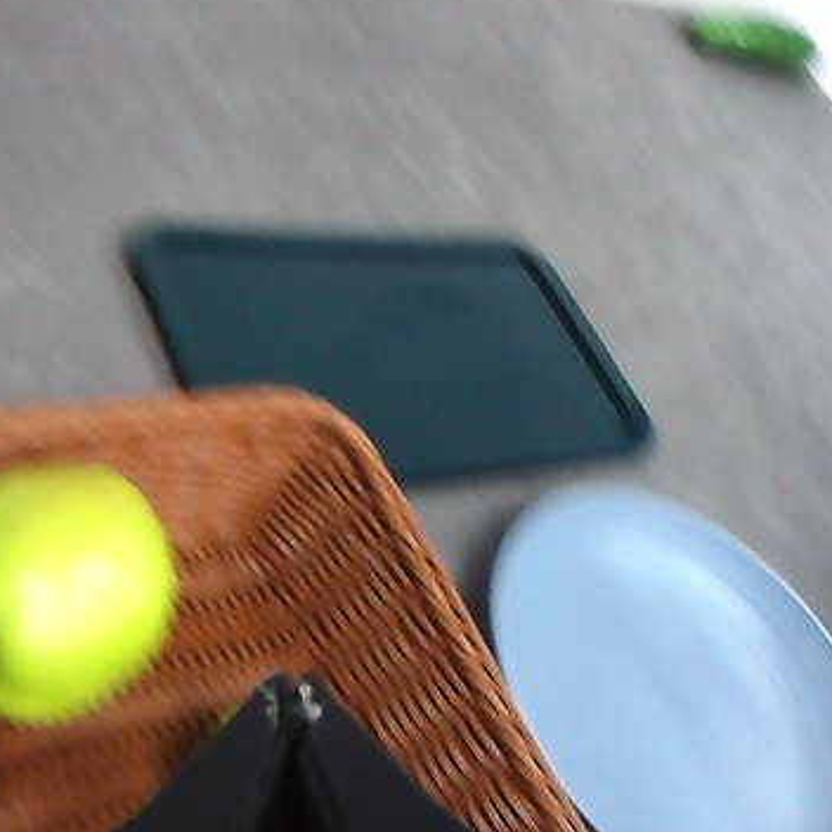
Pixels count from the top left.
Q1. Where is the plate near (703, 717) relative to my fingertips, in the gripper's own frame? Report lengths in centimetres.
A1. 18.2 to the right, 19.0 down, 31.2 forward

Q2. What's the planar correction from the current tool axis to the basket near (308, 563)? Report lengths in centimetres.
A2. 0.5 to the right, 9.7 down

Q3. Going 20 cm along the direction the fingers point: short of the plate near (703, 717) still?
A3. Yes

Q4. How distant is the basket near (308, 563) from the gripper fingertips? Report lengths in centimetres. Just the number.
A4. 28.8

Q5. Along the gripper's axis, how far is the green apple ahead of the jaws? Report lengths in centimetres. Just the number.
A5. 16.5

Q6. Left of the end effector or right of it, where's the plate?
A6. right

